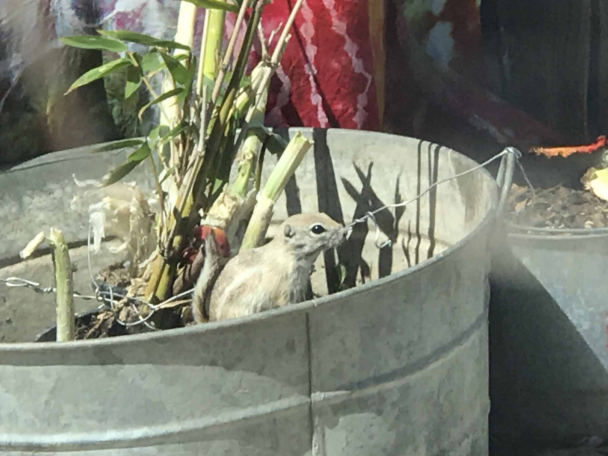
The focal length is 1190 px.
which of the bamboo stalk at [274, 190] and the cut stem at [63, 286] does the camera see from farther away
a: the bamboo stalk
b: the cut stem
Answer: a
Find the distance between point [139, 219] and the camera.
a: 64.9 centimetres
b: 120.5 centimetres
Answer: b
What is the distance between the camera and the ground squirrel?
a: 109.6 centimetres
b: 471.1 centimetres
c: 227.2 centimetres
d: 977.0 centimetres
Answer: a
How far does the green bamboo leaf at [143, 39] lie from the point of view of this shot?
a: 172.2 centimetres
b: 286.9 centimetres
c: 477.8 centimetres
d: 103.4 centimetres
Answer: d
